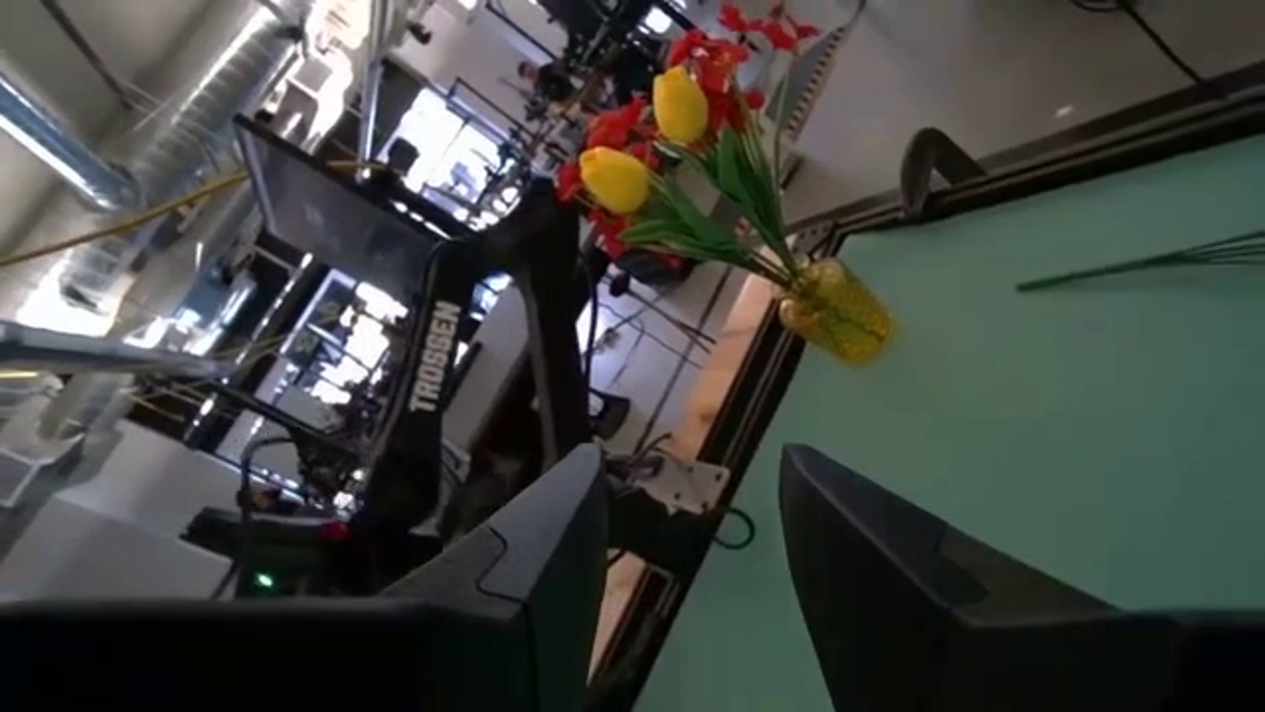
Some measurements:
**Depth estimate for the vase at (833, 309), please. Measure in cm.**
About 54.7 cm

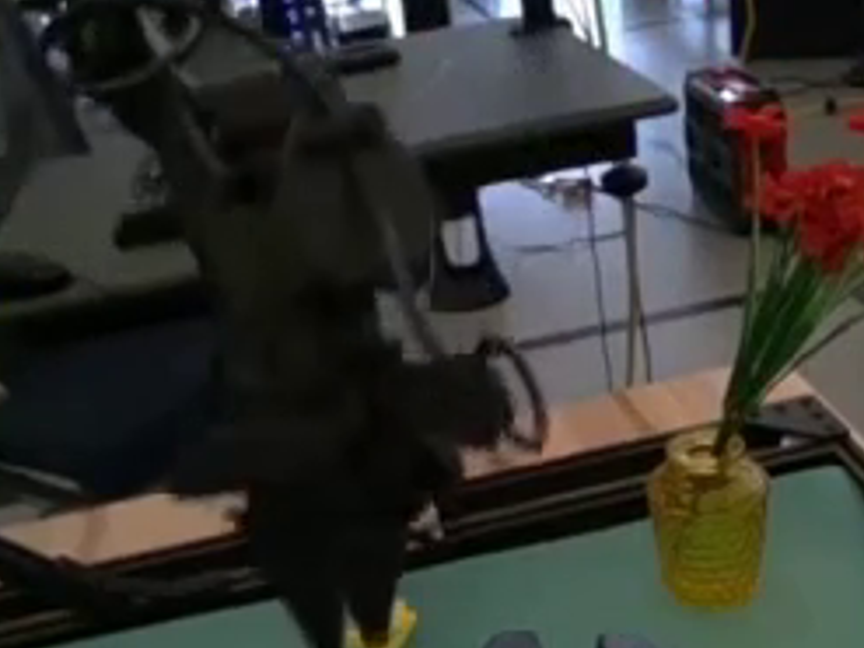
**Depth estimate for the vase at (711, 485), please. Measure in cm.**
About 66.9 cm

